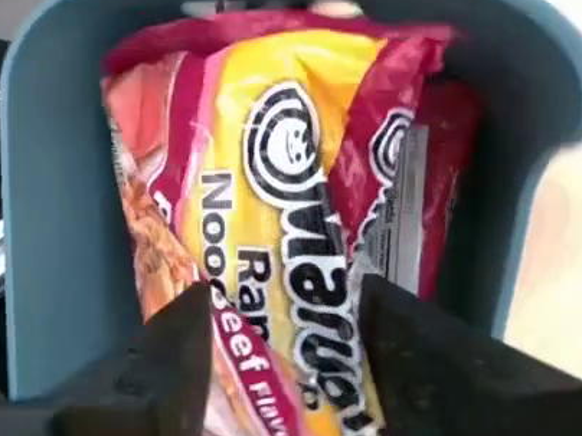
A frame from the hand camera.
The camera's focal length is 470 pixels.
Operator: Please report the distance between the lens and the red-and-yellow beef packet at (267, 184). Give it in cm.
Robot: The range from the camera to the red-and-yellow beef packet at (267, 184) is 11 cm.
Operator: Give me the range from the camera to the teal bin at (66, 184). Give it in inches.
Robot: The camera is separated from the teal bin at (66, 184) by 6 in.
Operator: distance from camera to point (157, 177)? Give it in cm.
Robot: The depth of point (157, 177) is 12 cm.
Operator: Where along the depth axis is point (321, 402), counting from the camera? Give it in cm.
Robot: In camera coordinates, point (321, 402) has a depth of 12 cm.
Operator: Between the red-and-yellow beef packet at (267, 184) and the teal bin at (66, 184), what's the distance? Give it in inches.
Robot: The straight-line distance between the red-and-yellow beef packet at (267, 184) and the teal bin at (66, 184) is 3 in.
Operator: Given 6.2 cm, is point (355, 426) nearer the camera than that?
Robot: No.
